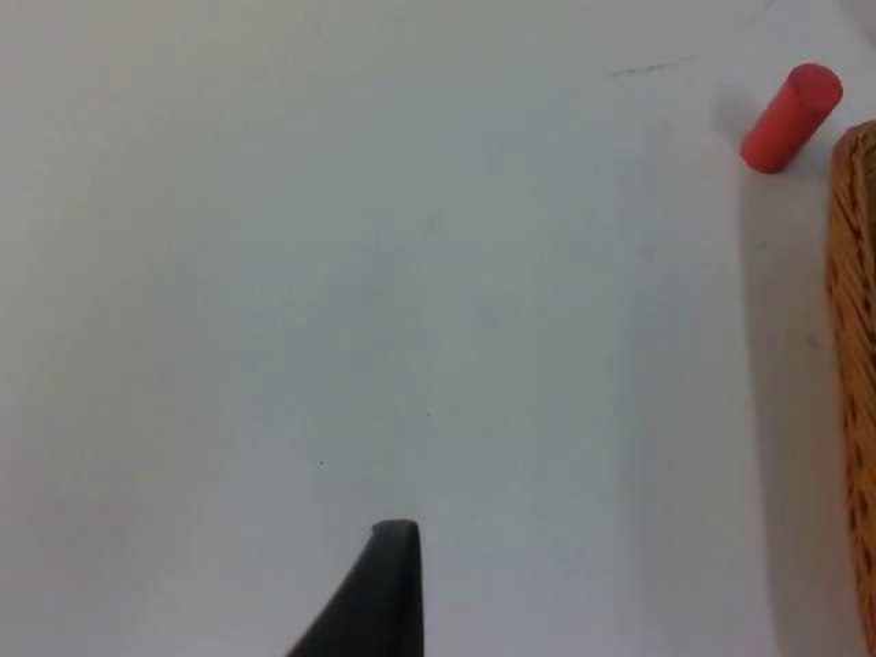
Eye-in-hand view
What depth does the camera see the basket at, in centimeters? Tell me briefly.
Measured from the camera, the basket is 44.6 centimeters away.
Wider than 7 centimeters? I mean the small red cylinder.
No
